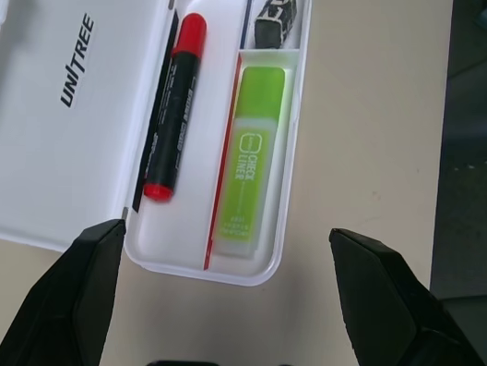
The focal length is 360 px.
The real-world width of the green highlighter @ 255,125 is close to 1.0 inches.
The true length of the green highlighter @ 255,125, not its pixel size, is 4.5 inches.
Measured point to point, the marker @ 179,91 and the green highlighter @ 255,125 are 2.0 inches apart.
